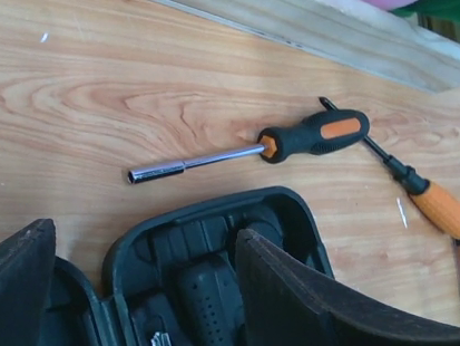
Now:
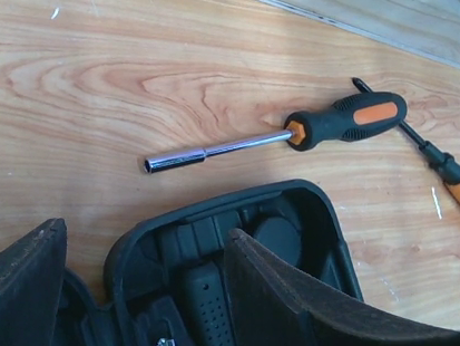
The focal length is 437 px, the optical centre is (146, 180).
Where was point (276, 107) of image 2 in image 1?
[250, 124]
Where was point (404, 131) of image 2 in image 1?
[369, 145]
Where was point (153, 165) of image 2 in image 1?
[136, 176]
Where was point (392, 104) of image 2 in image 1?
[355, 120]
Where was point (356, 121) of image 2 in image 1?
[323, 135]
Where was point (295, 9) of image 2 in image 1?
[265, 34]
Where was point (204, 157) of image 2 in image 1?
[183, 169]
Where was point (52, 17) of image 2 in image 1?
[42, 41]
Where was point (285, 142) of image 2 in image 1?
[258, 155]
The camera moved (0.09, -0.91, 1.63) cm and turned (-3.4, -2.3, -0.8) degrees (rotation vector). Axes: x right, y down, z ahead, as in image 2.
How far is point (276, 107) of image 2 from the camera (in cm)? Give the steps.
In image 1: (250, 124)
Lens distortion: small
Without the rotation = (250, 124) rotated by (3.4, 2.3, 0.8) degrees = (271, 98)
Disparity in y = 98 - 107 = -9 px, too small to triangulate
Depth by eye ≈ 28.1 cm
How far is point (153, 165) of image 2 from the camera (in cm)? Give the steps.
In image 1: (136, 176)
Lens distortion: small
Without the rotation = (136, 176) rotated by (3.4, 2.3, 0.8) degrees = (154, 150)
Disparity in y = 150 - 165 = -15 px
Pixels from centre = 150 - 180 = -30 px
Depth = (focal length · move down - pixels from centre · move ahead) / disparity = (437 · (-0.91) - (-30) · 1.63) / (-15) = (-397.67 - (-48.9)) / (-15) = -348.77 / (-15) = 23.3 cm
